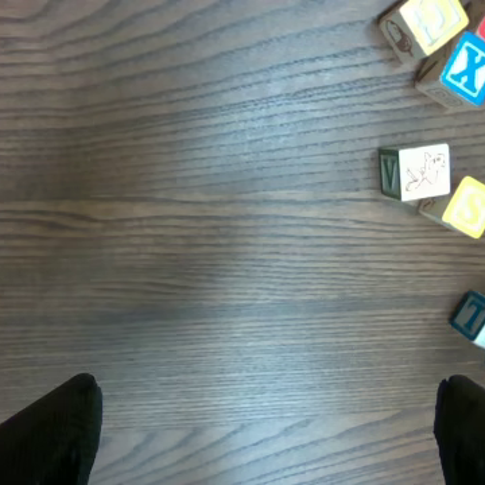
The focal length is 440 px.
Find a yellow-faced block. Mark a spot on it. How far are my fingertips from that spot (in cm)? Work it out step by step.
Where the fingertips would meet: pixel (259, 398), depth: about 9.5 cm
Yellow-faced block: pixel (476, 201), depth: about 26.0 cm
Forward = object depth - fingertip depth = 26.0 - 9.5 = 16.5 cm
Right of the fingertips: about 12.8 cm
Down from the fingertips: about -5.9 cm
Distance = sqrt(forward^2 + right^2 + down^2) = sqrt(16.5^2 + 12.8^2 + (-5.9)^2) = 21.7 cm
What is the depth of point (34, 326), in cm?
27.1
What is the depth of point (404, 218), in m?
0.289
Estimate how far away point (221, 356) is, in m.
0.294
